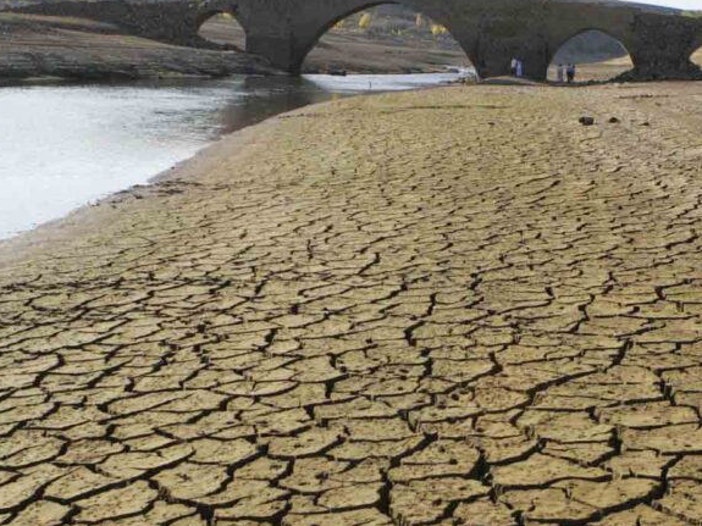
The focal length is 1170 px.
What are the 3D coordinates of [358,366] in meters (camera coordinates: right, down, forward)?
(0.03, 0.39, 4.38)

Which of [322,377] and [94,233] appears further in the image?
[94,233]

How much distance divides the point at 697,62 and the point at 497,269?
37.9 m

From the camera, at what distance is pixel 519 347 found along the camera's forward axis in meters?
4.59

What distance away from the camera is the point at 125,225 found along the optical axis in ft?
26.4

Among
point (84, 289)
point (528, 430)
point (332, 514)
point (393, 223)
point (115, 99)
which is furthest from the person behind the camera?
point (115, 99)

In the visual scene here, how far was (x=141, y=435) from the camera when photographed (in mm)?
3741

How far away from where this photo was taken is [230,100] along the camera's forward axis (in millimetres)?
25336

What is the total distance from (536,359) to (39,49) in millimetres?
29342

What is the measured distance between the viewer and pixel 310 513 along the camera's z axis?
310cm

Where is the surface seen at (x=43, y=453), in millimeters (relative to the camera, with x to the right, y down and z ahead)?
(-930, 576, 3611)

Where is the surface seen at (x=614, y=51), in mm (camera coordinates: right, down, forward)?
(16826, -13477, 73735)

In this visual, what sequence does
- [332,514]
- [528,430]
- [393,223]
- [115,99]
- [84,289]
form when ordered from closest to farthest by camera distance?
[332,514]
[528,430]
[84,289]
[393,223]
[115,99]

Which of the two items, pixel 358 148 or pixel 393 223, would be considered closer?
pixel 393 223

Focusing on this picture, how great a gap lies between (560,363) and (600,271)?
5.38ft

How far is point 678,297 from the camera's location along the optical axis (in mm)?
5320

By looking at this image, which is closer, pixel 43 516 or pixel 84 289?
pixel 43 516

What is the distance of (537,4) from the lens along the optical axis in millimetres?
37214

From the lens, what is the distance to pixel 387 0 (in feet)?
127

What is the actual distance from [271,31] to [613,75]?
12.0m

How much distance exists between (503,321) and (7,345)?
208cm

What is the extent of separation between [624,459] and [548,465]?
0.76ft

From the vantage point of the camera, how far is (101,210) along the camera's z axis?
888 cm
